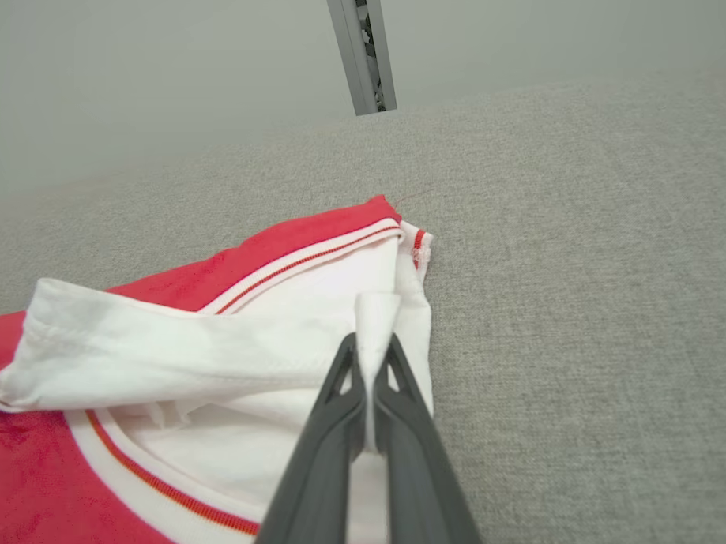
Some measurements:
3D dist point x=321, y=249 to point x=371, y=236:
2.3 cm
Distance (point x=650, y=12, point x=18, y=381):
72.5 cm
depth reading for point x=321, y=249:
17.1 cm
